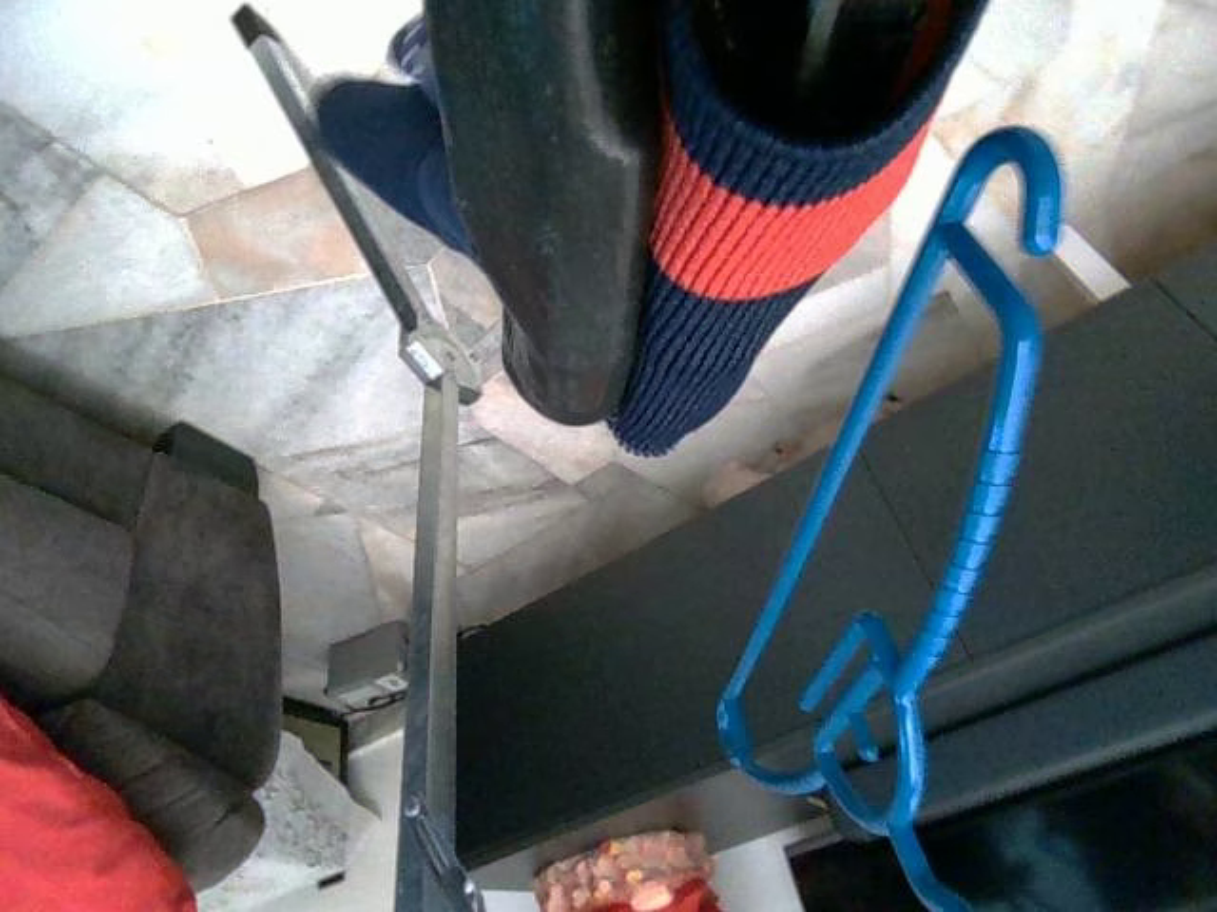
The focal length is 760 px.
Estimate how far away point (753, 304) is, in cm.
6.4
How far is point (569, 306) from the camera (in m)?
0.066
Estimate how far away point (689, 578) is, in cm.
93.7
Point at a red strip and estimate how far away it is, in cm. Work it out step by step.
Position in the image: (725, 246)
Edge pixels: (659, 208), (880, 215)
Span in pixels = √((880 − 659)² + (215 − 208)²) = 221 px
True span ≈ 1.9 cm
Distance from the camera = focal length × true span / span in pixels = 760 × 1.9 / 221 = 6.5 cm
